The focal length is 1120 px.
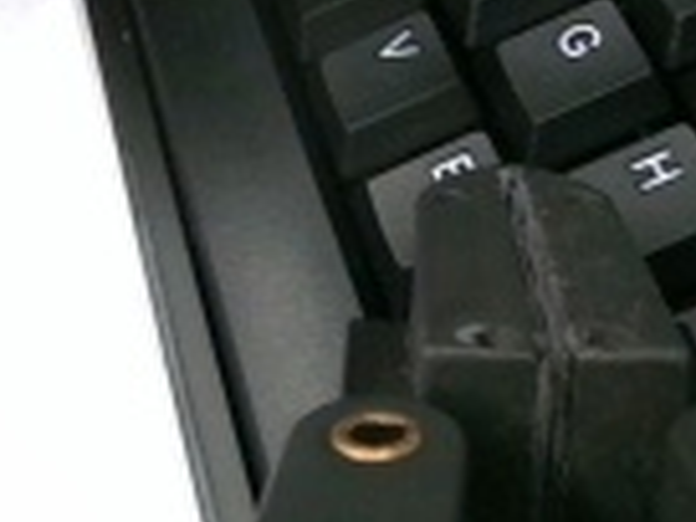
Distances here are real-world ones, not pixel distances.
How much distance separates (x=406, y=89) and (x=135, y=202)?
0.036 meters

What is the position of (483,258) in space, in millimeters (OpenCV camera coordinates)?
(10, 0, 81)

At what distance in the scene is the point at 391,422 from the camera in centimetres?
6.7

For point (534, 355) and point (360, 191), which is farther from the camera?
point (360, 191)

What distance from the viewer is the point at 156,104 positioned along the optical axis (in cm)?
14.4

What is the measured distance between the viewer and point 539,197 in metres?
0.087

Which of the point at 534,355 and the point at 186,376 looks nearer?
the point at 534,355

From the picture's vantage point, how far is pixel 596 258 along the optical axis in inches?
3.09

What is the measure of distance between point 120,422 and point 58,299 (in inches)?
0.82

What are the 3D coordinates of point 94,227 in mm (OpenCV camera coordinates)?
(-34, -5, 153)

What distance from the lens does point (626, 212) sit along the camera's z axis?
11.2 centimetres

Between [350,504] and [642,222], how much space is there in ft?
0.198

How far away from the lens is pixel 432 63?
0.128m

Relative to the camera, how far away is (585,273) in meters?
0.077

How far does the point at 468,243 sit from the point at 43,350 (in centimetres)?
8.0

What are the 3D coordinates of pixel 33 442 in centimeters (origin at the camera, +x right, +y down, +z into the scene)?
(-3.8, 2.2, 14.0)

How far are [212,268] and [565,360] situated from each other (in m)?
0.065

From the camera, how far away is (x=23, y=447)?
141mm

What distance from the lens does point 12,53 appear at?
172mm

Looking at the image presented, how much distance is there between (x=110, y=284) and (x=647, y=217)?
0.072 m
